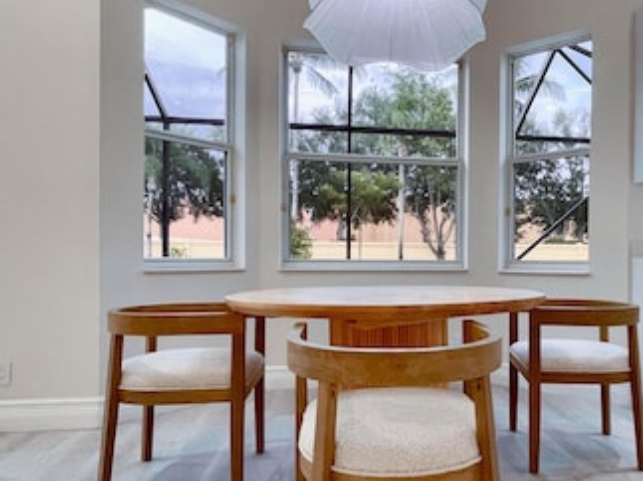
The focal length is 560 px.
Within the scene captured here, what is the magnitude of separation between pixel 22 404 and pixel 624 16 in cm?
372

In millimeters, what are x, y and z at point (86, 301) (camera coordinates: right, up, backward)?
(-1088, -298, -2962)

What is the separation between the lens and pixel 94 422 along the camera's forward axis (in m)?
2.95

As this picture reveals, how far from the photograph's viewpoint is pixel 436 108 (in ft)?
12.3

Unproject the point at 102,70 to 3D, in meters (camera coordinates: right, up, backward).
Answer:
(-1.02, 0.82, -3.00)

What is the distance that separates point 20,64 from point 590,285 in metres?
3.14

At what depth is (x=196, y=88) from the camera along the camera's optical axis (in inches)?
140

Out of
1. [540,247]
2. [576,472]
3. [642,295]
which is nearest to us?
[576,472]

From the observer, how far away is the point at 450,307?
1587 millimetres

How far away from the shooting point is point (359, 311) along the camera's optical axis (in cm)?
158

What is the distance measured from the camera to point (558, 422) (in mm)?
2672

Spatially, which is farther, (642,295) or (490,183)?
(490,183)

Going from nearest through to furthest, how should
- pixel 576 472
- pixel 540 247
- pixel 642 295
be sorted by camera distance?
1. pixel 576 472
2. pixel 642 295
3. pixel 540 247

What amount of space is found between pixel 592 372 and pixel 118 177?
2.42 m

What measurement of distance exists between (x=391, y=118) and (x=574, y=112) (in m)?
1.20

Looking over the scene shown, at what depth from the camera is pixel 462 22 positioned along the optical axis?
1918 mm

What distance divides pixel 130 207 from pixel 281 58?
137 centimetres

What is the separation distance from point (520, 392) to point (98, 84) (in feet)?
9.22

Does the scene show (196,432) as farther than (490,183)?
No

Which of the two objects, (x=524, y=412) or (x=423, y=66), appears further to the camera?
(x=524, y=412)

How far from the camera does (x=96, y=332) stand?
9.73 ft

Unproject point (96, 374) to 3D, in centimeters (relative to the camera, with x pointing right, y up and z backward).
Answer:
(-105, -66, -297)

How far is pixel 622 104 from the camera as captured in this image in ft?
9.83
